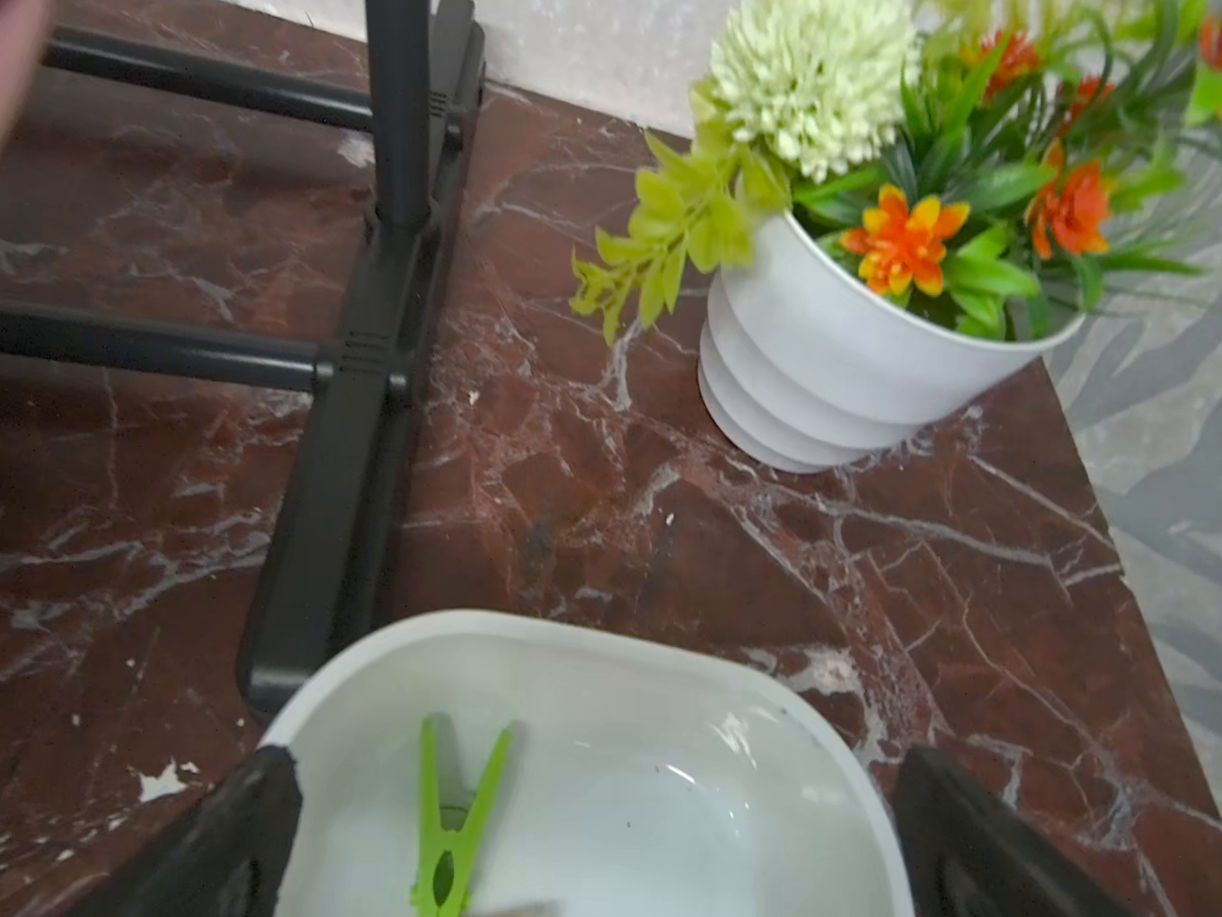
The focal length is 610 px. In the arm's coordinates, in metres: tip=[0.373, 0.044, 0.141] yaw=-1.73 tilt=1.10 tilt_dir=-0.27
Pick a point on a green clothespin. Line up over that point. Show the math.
Green clothespin: pixel (452, 829)
Spot straight below the gripper: (515, 834)
Error right in the image ≈ -0.020 m
Error up in the image ≈ 0.000 m
Image right, in the arm's axes = (cos(yaw), sin(yaw)) = (cos(-1.73), sin(-1.73)) = (-0.159, -0.987)
Image up, in the arm's axes = (-sin(yaw), cos(yaw)) = (0.987, -0.159)
Move = error right * image right + error up * image up = -0.020 * (-0.159, -0.987) + 0.000 * (0.987, -0.159) = (0.003, 0.020) m
New position = tip + move = (0.373, 0.044) + (0.003, 0.020) = (0.376, 0.064) m
Distance to move = sqrt(0.003^2 + 0.020^2) = 0.02022 m
Lined up already (within 0.02 m)? 0.02022 >= 0.02, so no
